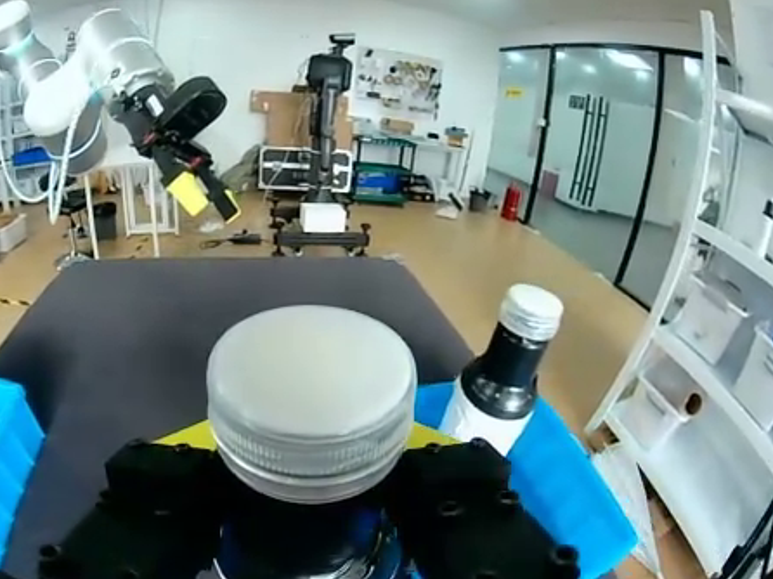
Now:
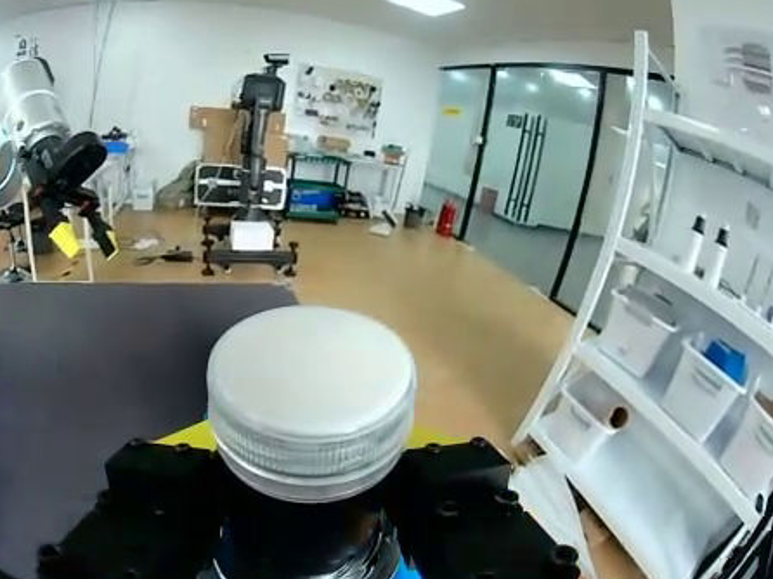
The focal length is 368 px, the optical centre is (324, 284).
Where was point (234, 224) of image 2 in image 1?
[305, 206]
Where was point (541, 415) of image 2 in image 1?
[616, 401]
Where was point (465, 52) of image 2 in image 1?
[524, 33]
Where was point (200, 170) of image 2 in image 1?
[264, 154]
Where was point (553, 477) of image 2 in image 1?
[626, 465]
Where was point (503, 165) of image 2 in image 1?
[566, 148]
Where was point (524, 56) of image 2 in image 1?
[583, 36]
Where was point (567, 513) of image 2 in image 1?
[638, 502]
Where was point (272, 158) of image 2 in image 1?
[340, 140]
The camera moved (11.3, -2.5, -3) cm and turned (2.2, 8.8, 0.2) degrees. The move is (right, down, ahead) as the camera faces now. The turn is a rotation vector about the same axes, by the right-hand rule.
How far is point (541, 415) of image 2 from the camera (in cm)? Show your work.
In image 1: (616, 401)
Lens distortion: too large to triangulate
Depth: about 131.0 cm
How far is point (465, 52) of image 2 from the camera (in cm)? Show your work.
In image 1: (524, 33)
Lens distortion: too large to triangulate
Depth: about 379.8 cm
